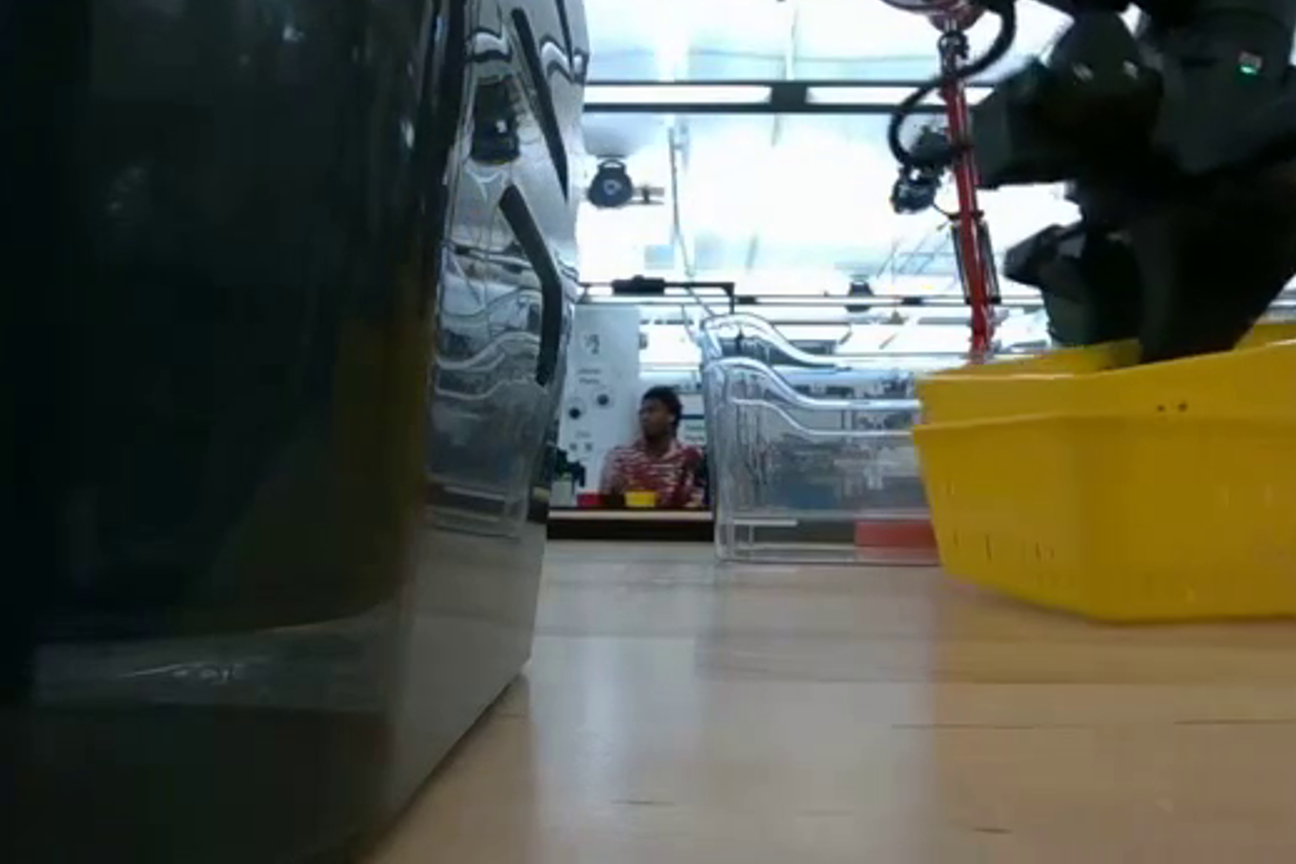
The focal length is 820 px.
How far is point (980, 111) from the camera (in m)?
0.32
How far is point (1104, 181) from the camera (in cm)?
32.2
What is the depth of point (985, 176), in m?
0.32
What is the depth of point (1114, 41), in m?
0.28
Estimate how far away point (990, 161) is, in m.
0.32
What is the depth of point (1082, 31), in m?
0.28
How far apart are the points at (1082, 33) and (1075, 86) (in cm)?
1.9
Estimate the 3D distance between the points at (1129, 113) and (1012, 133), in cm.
4.1
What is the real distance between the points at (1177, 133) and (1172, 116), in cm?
0.7
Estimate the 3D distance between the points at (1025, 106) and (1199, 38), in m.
0.07
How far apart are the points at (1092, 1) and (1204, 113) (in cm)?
6.1
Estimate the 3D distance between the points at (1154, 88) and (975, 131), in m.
0.06
